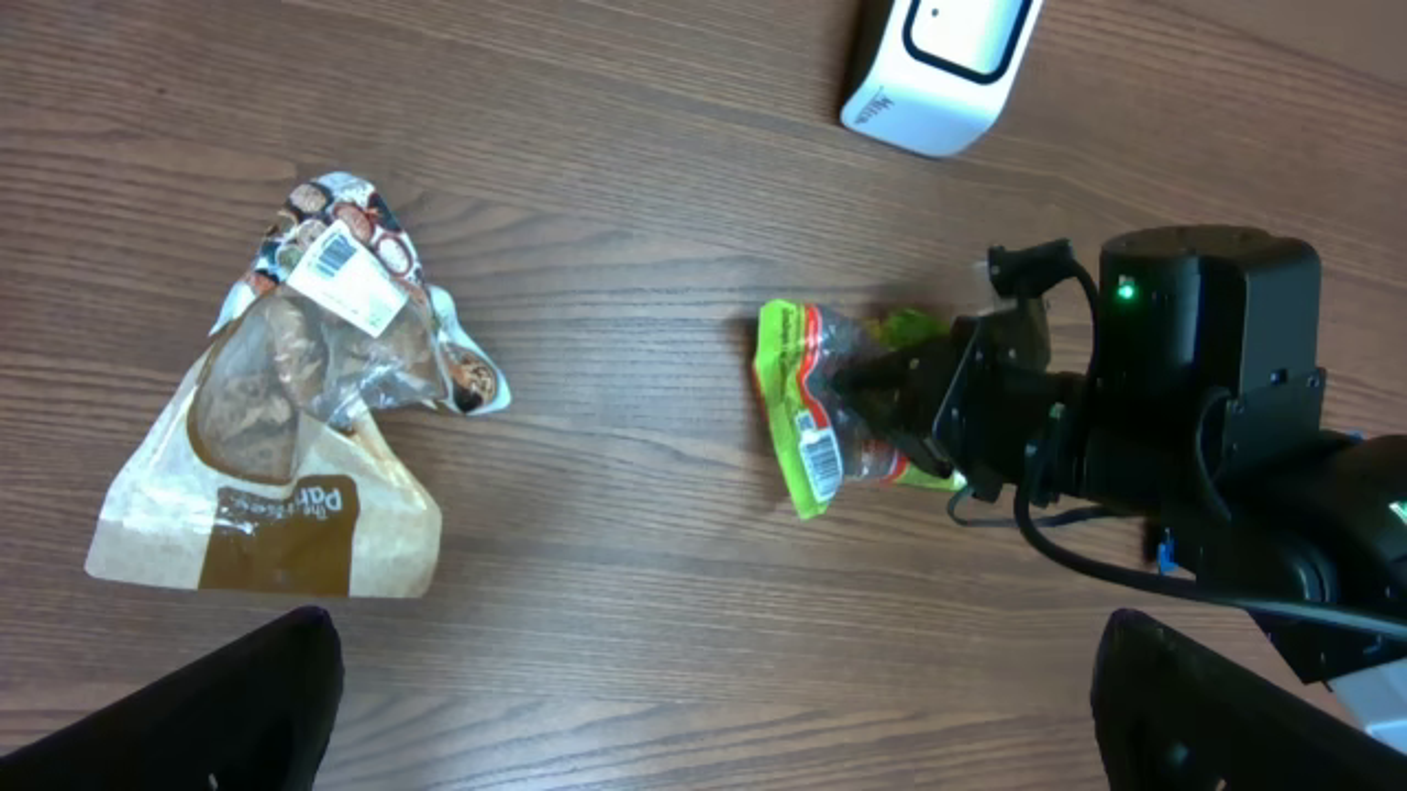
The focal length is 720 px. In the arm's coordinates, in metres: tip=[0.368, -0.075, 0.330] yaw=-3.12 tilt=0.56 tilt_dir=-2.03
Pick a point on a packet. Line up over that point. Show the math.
Packet: at (267, 497)
Where the gripper would land: (544, 474)
Gap right in the picture ≈ -0.135 m
Gap up in the picture ≈ -0.008 m
Picture right, in the arm's axes = (cos(yaw), sin(yaw)) = (cos(-3.12), sin(-3.12)) = (-1.000, -0.022)
Picture up, in the arm's axes = (-sin(yaw), cos(yaw)) = (0.022, -1.000)
Move = gap right * picture right + gap up * picture up = -0.135 * (-1.000, -0.022) + (-0.008) * (0.022, -1.000) = (0.135, 0.011) m
New position = tip + move = (0.368, -0.075) + (0.135, 0.011) = (0.503, -0.064) m
Length of the move = sqrt(0.135^2 + 0.011^2) = 0.135 m
Lined up before the move (within 0.02 m)? 0.135 >= 0.02, so no
